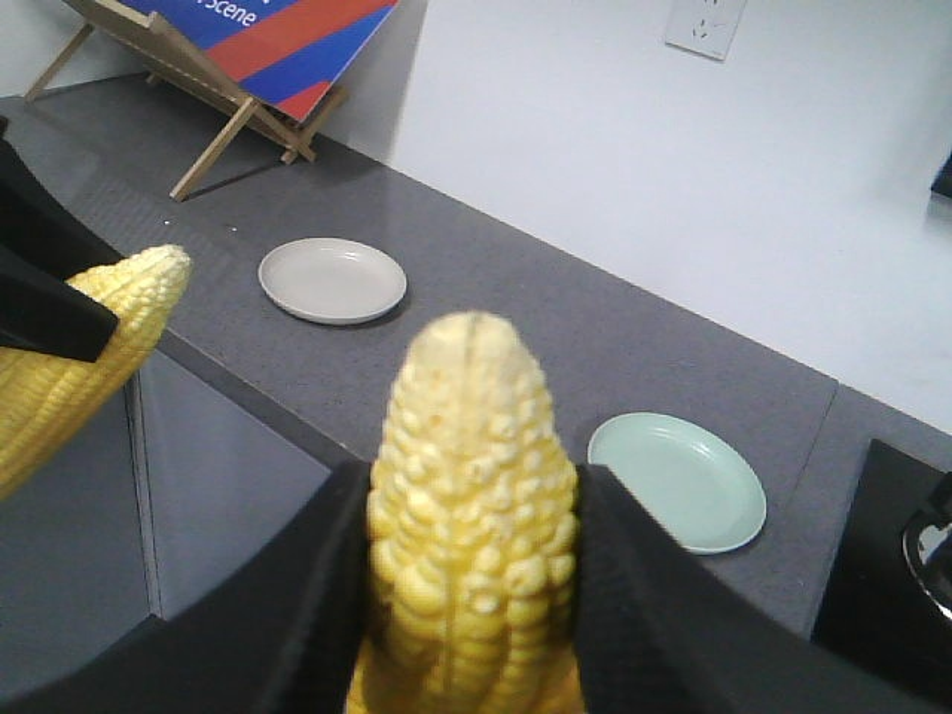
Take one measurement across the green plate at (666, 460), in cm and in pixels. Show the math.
Physical size ~ 19.6 cm
Endpoints: (618, 416), (753, 538)
Size in the image = sqrt((753 - 618)**2 + (538 - 416)**2) = 182 px
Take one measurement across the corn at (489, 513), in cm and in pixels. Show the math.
Physical size ~ 3.0 cm
Endpoints: (368, 513), (571, 513)
Size in the image = 571 - 368 = 203 px
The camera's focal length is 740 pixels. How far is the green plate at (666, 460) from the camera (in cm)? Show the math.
Depth = focal length * physical size / size in the image = 740 * 19.6 / 182 = 79.7 cm
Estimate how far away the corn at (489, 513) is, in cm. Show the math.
Depth = focal length * physical size / size in the image = 740 * 3.0 / 203 = 10.9 cm
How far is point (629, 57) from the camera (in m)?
1.041
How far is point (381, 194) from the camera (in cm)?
128.5
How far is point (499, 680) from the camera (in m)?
0.105
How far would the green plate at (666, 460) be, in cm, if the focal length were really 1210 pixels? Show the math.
Depth = focal length * physical size / size in the image = 1210 * 19.6 / 182 = 130.3 cm
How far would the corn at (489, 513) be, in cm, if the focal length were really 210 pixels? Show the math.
Depth = focal length * physical size / size in the image = 210 * 3.0 / 203 = 3.1 cm
